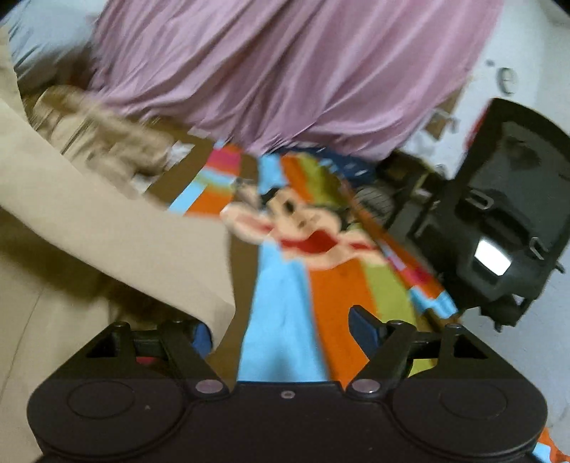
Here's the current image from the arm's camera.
### Looking at this photo, would you say pixel (448,226) is nearer to the camera than pixel (343,359)? Yes or no?
no

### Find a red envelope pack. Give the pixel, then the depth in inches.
not visible

### Tell me the distance from the viewpoint to the black office chair. (in inches)
22.8 inches

### Please report the distance between the lens and the striped cartoon blanket @ (285,292). (in inches)
12.3 inches

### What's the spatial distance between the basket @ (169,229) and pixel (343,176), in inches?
not visible

### Say the depth of pixel (294,339). (in inches)
9.8 inches

